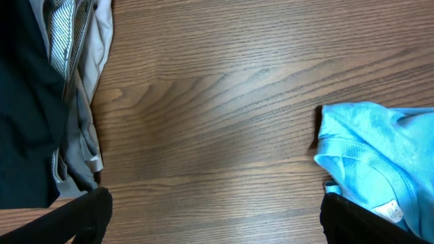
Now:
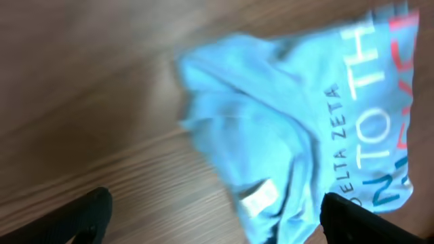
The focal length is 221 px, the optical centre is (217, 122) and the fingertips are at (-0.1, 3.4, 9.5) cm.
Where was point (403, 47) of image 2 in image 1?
out of view
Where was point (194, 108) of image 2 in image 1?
[324, 146]
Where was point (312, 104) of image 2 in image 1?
[422, 164]
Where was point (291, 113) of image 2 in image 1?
[403, 166]
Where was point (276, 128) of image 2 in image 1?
[387, 174]
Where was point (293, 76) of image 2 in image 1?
[411, 139]
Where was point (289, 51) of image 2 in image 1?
[409, 120]
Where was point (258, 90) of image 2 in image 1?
[378, 143]
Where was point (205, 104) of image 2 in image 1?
[334, 145]
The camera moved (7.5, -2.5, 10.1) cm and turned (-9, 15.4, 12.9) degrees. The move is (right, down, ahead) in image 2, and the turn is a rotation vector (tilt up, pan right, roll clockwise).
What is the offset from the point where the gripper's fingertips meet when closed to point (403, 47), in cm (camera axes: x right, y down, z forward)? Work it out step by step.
In image 1: out of view, so can't triangulate
Estimated depth: about 20.8 cm
Right of the camera: about 17.7 cm
Down from the camera: about -7.2 cm
From the fingertips = (right, down, depth) - fingertips = (17.7, -7.2, 20.8) - (-0.1, 3.4, 9.5) = (17.8, -10.6, 11.3) cm
Between the fingers? no
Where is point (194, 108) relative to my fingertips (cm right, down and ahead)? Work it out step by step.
In image 1: (324, 146)
Lens distortion: small
Corrected for the turn = (324, 146) rotated by (9, -15.4, -12.9) degrees = (257, 95)
Disparity in x = 257 - 194 = 63 px
Pixels from centre = 257 - 217 = 40 px
Depth = (focal length * move right - pixels from centre * move ahead) / disparity = (221 * 7.5 - 40 * 10.1) / 63 = (1657.5 - 404) / 63 = 1253.5 / 63 = 19.9 cm
Right of the camera = (x - centre x) * depth / focal length = (194 - 217) * 19.9 / 221 = -2.1 cm
Down from the camera = (y - centre y) * depth / focal length = (108 - 122) * 19.9 / 221 = -1.3 cm
From the fingertips = (right, down, depth) - fingertips = (-2.1, -1.3, 19.9) - (-0.1, 3.4, 9.5) = (-2.0, -4.7, 10.4) cm
Between the fingers? no
